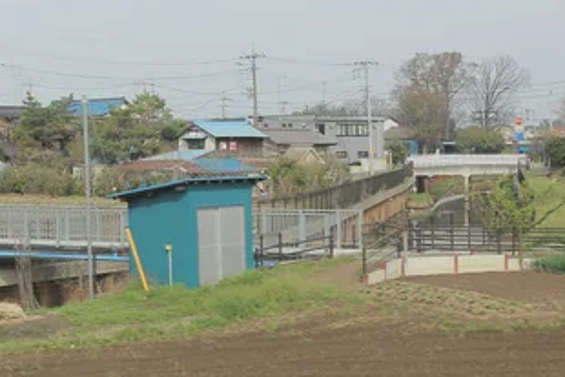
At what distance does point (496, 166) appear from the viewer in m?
75.2

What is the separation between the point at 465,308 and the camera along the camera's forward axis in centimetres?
1878

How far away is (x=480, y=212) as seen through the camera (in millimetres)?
35915

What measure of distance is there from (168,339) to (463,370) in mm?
5249

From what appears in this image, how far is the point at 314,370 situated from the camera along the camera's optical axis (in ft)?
44.9

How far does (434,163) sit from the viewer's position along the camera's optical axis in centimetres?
7836

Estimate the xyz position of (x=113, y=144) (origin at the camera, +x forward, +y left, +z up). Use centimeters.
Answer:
(6452, 1099, 284)

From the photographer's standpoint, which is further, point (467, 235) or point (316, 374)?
point (467, 235)

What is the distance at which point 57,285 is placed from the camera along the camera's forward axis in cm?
2931

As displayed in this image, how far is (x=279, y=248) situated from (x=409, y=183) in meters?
49.6

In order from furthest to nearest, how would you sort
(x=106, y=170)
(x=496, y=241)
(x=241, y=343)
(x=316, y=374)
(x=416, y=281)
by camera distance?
1. (x=106, y=170)
2. (x=496, y=241)
3. (x=416, y=281)
4. (x=241, y=343)
5. (x=316, y=374)

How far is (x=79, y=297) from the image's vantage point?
29484mm

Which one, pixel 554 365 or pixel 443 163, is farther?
pixel 443 163

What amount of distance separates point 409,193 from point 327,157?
38.6 ft

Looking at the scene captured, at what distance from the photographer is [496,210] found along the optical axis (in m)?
31.0

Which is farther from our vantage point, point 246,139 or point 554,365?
point 246,139

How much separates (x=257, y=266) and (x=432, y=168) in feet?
178

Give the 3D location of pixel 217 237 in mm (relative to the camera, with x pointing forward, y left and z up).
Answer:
(23310, 1511, -1143)

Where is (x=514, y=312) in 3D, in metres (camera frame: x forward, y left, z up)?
(18.46, -4.16, -2.21)

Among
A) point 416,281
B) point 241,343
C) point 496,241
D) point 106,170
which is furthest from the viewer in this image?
point 106,170

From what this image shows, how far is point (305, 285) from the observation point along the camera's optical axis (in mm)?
20280

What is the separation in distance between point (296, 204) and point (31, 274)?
11058 mm

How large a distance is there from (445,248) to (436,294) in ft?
26.1
